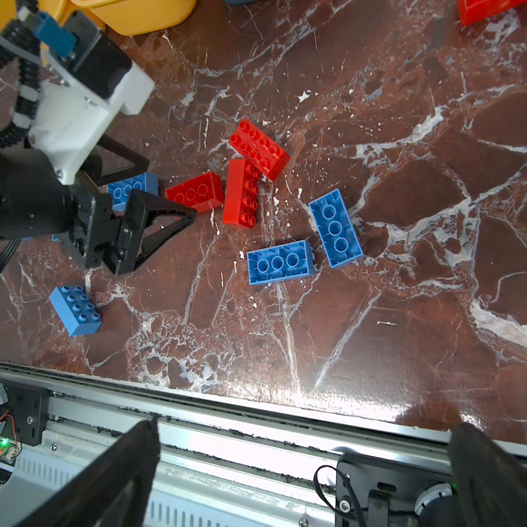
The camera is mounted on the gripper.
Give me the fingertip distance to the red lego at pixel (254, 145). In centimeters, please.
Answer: 28.5 cm
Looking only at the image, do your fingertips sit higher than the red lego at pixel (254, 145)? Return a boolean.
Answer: False
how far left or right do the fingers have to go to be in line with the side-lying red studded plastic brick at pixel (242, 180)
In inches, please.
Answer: 2.2 in left
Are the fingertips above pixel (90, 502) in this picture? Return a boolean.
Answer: True
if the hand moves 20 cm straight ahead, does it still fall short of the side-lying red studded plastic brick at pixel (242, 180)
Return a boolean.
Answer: True
